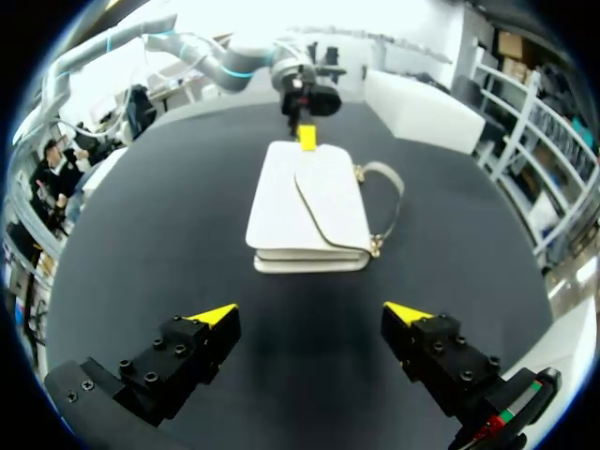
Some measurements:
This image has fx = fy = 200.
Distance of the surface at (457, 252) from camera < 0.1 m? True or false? False
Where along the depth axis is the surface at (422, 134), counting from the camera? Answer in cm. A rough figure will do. 45 cm
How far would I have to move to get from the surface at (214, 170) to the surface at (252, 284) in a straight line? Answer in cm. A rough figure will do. 26 cm
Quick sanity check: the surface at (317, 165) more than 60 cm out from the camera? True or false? False
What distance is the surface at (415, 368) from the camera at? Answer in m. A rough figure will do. 0.07 m
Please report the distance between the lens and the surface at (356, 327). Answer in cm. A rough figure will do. 20 cm
